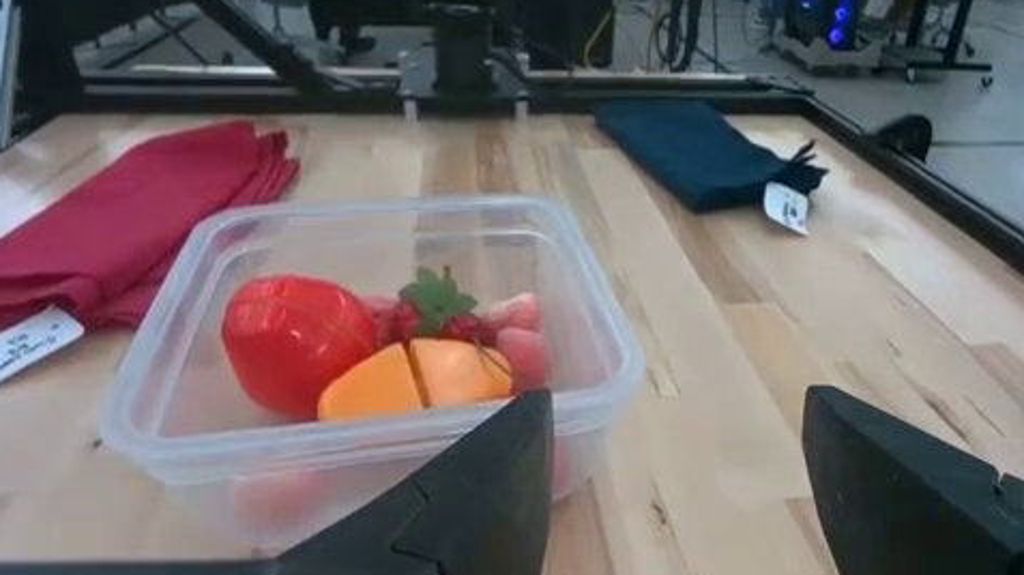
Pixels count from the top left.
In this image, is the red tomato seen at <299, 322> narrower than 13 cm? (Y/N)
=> Y.
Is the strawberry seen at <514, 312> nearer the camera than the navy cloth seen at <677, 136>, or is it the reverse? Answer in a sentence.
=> It looks like the strawberry is nearer.
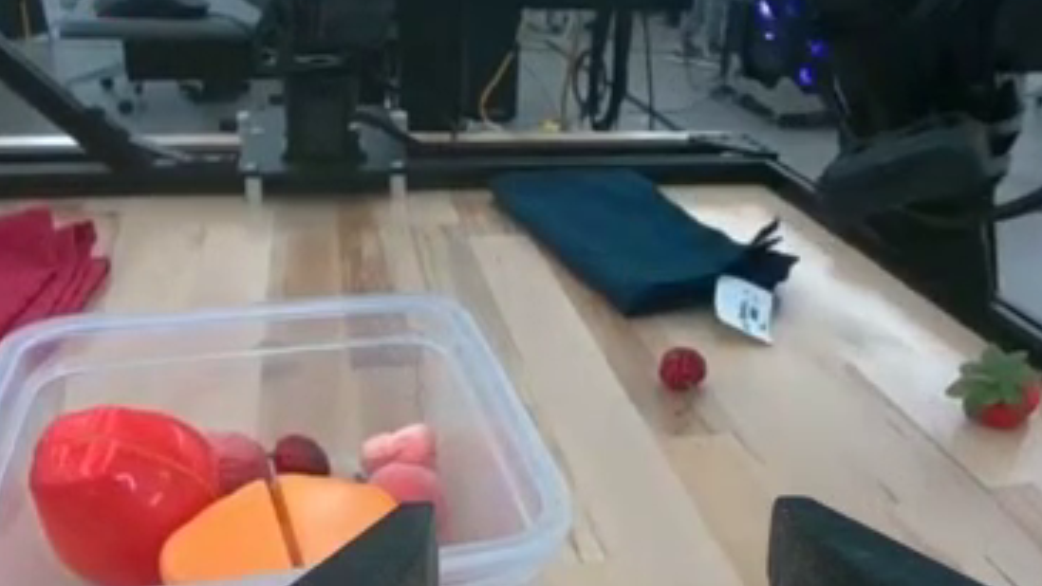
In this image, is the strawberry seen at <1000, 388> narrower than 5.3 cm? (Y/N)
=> Y.
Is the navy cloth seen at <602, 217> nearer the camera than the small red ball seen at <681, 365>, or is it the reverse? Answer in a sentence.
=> It looks like the small red ball is nearer.
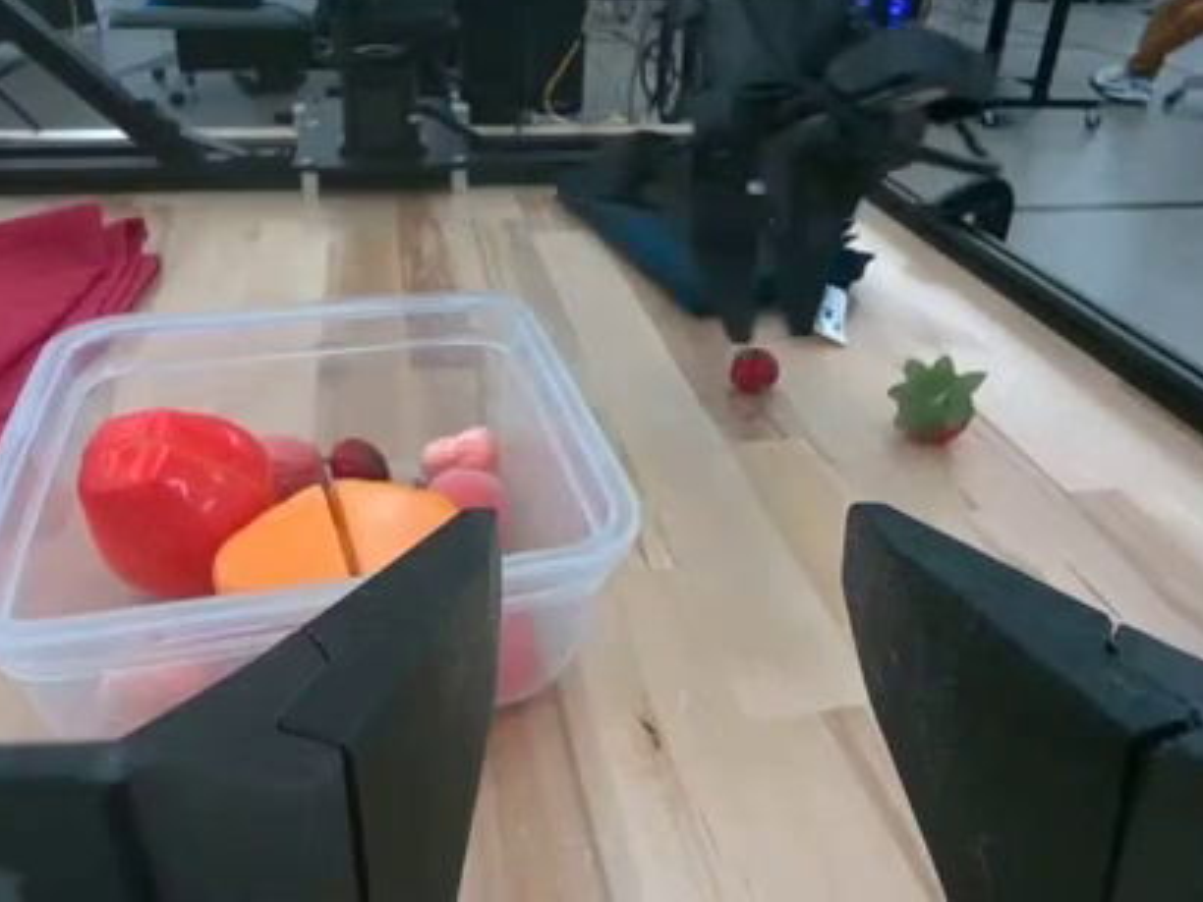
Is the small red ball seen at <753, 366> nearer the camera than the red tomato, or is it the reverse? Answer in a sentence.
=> It looks like the red tomato is nearer.
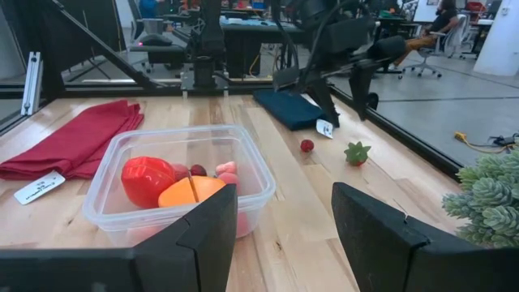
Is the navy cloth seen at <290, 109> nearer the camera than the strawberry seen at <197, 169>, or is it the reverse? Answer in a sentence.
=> It looks like the strawberry is nearer.
